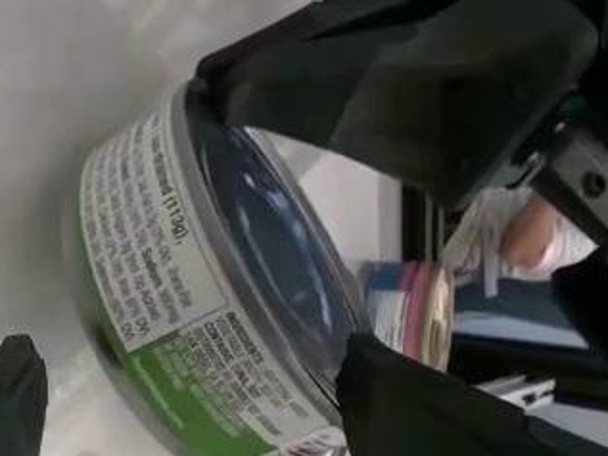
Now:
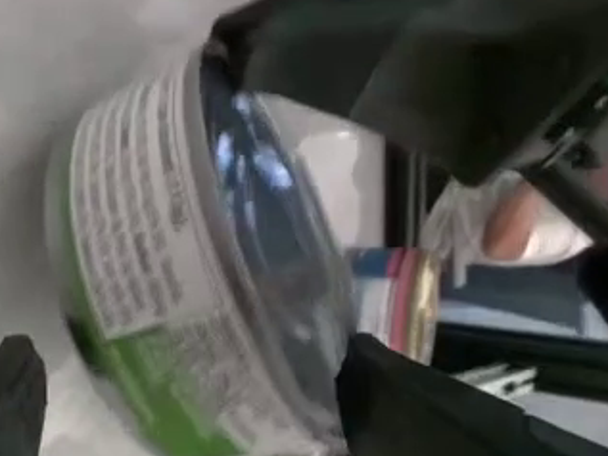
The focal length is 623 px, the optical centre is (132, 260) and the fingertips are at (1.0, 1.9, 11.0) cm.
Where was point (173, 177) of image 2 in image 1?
[171, 197]
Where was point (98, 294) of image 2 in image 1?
[116, 310]
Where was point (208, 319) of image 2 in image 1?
[216, 318]
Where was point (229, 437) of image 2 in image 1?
[251, 432]
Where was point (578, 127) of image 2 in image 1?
[541, 150]
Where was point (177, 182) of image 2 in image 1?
[175, 202]
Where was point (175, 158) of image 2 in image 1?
[171, 181]
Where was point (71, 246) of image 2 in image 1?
[88, 268]
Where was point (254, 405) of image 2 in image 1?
[271, 395]
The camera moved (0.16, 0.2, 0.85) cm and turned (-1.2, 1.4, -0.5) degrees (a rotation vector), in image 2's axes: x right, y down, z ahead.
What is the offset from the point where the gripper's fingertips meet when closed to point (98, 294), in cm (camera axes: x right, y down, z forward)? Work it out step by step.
In image 1: (116, 310)
Lens distortion: small
With the camera's turn undone = (116, 310) rotated by (1.2, -1.4, 0.5) degrees = (100, 297)
Disparity in y = 297 - 294 = 3 px, too small to triangulate
Depth ≈ 11.2 cm
Right of the camera = (x - centre x) · depth / focal length = (98 - 132) · 11.2 / 623 = -0.6 cm
Down from the camera = (y - centre y) · depth / focal length = (294 - 260) · 11.2 / 623 = 0.6 cm
From the fingertips = (right, down, depth) - fingertips = (-0.6, 0.6, 11.2) - (1.0, 1.9, 11.0) = (-1.6, -1.3, 0.2) cm
Between the fingers? maybe
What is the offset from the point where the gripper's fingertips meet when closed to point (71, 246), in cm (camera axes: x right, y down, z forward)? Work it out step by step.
In image 1: (88, 268)
Lens distortion: small, but the parallax is too slight for a reliable depth
Depth ≈ 11.5 cm
Right of the camera = (x - centre x) · depth / focal length = (71 - 132) · 11.5 / 623 = -1.1 cm
Down from the camera = (y - centre y) · depth / focal length = (246 - 260) · 11.5 / 623 = -0.3 cm
From the fingertips = (right, down, depth) - fingertips = (-1.1, -0.3, 11.5) - (1.0, 1.9, 11.0) = (-2.1, -2.2, 0.5) cm
Between the fingers? no
